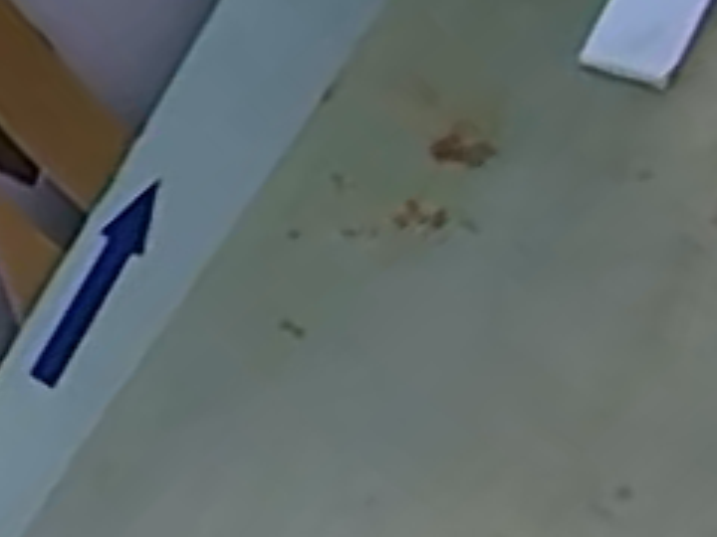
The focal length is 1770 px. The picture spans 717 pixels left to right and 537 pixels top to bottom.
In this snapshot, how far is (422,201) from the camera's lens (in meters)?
0.490

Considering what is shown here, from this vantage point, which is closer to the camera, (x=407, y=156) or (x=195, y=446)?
(x=195, y=446)

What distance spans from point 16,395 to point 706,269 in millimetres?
930

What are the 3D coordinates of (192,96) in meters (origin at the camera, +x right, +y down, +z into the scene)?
(-0.141, -0.147, 1.539)

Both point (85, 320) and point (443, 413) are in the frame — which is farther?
point (85, 320)

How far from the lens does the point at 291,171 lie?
49.2cm

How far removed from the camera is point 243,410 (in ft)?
1.486

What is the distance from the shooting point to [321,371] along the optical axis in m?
0.458

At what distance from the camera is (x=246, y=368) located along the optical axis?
461mm

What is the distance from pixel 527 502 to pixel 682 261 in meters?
0.093

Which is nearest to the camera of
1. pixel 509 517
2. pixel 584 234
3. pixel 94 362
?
pixel 509 517

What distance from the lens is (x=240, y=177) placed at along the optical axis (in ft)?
5.057

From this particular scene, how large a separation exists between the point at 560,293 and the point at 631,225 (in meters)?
0.035

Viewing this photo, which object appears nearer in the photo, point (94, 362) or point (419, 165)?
point (419, 165)

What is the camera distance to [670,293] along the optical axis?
47.0cm

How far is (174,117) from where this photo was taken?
1.538m

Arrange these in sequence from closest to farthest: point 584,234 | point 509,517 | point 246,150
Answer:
point 509,517 → point 584,234 → point 246,150

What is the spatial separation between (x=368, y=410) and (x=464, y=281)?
0.049m

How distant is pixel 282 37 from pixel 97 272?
0.280 m

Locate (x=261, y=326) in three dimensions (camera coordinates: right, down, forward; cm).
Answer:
(-2.5, 1.5, 46.7)

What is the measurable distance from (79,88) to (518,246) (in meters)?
1.019

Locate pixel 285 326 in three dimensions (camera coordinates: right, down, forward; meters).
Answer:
(-0.019, 0.015, 0.463)

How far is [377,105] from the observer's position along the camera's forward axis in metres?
0.516
